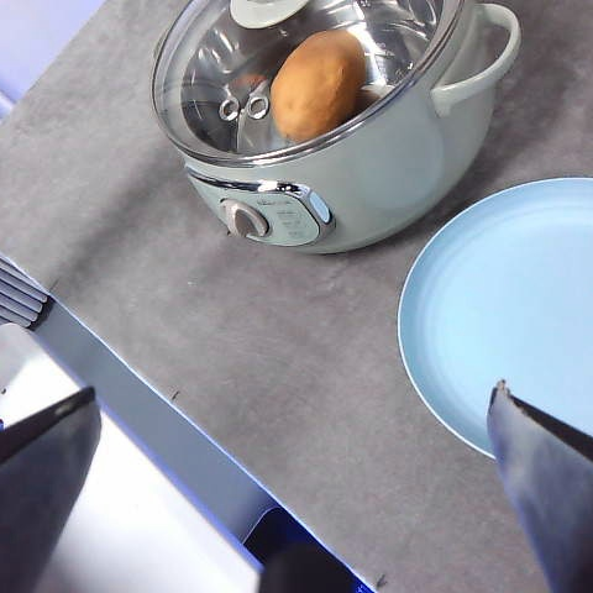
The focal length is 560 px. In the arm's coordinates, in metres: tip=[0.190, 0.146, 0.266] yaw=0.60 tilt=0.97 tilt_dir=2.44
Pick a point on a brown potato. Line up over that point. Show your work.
Brown potato: pixel (315, 87)
Spot straight below the gripper: (444, 544)
Gap right in the image ≈ -0.040 m
Gap up in the image ≈ 0.301 m
Image right, in the arm's axes = (cos(yaw), sin(yaw)) = (cos(0.60), sin(0.60)) = (0.825, 0.565)
Image up, in the arm's axes = (-sin(yaw), cos(yaw)) = (-0.565, 0.825)
Move = gap right × image right + gap up × image up = -0.040 × (0.825, 0.565) + 0.301 × (-0.565, 0.825) = (-0.203, 0.226) m
Goal = tip + move = (0.190, 0.146) + (-0.203, 0.226) = (-0.013, 0.372) m
Length of the move = √((-0.203)² + 0.226²) = 0.304 m
Lined up before the move (within 0.02 m)? 0.304 ≥ 0.02, so no
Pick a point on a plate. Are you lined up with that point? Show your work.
Plate: pixel (546, 289)
Spot straight below the gripper: (444, 544)
Gap right in the image ≈ 0.090 m
Gap up in the image ≈ 0.153 m
Image right, in the arm's axes = (cos(yaw), sin(yaw)) = (cos(0.60), sin(0.60)) = (0.825, 0.565)
Image up, in the arm's axes = (-sin(yaw), cos(yaw)) = (-0.565, 0.825)
Move = gap right × image right + gap up × image up = 0.090 × (0.825, 0.565) + 0.153 × (-0.565, 0.825) = (-0.012, 0.177) m
Goal = tip + move = (0.190, 0.146) + (-0.012, 0.177) = (0.178, 0.323) m
Length of the move = √((-0.012)² + 0.177²) = 0.177 m
Lined up (within 0.02 m)? 0.177 ≥ 0.02, so no
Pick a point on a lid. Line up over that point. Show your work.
Lid: pixel (216, 64)
Spot straight below the gripper: (444, 544)
Gap right in the image ≈ -0.124 m
Gap up in the image ≈ 0.357 m
Image right, in the arm's axes = (cos(yaw), sin(yaw)) = (cos(0.60), sin(0.60)) = (0.825, 0.565)
Image up, in the arm's axes = (-sin(yaw), cos(yaw)) = (-0.565, 0.825)
Move = gap right × image right + gap up × image up = -0.124 × (0.825, 0.565) + 0.357 × (-0.565, 0.825) = (-0.304, 0.224) m
Goal = tip + move = (0.190, 0.146) + (-0.304, 0.224) = (-0.114, 0.370) m
Length of the move = √((-0.304)² + 0.224²) = 0.378 m
Lined up before the move (within 0.02 m)? 0.378 ≥ 0.02, so no
